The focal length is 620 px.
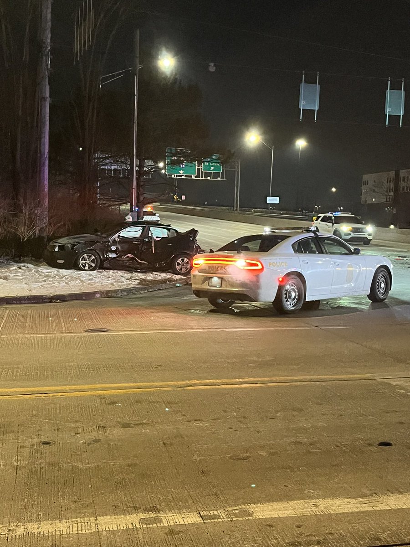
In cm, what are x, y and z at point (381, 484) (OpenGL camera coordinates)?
(122, -146, -426)

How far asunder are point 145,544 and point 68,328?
692 cm

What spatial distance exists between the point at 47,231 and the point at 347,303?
12.2m

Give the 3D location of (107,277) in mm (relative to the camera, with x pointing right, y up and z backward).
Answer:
(-2651, -117, -16719)

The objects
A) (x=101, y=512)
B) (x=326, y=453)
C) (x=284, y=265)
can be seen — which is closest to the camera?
(x=101, y=512)

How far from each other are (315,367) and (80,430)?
3385mm

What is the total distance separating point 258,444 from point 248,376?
7.03 ft

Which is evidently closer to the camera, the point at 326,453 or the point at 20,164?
the point at 326,453

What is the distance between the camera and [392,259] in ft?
80.7

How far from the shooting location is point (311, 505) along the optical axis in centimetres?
393

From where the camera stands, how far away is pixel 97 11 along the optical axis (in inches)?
1112

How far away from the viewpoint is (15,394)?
6.22 metres

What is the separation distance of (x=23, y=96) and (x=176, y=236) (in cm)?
988

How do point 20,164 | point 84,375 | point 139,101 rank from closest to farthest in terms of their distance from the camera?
point 84,375 → point 20,164 → point 139,101

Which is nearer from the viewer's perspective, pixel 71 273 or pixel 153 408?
pixel 153 408

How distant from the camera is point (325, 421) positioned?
5574 mm

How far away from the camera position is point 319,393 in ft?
21.2

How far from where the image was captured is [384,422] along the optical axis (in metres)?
5.57

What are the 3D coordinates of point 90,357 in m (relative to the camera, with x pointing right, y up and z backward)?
(-1.48, -1.08, -7.98)

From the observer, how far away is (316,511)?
385 centimetres

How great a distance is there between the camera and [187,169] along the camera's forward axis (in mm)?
52562

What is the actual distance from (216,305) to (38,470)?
26.9 feet

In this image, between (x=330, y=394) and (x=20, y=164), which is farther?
(x=20, y=164)
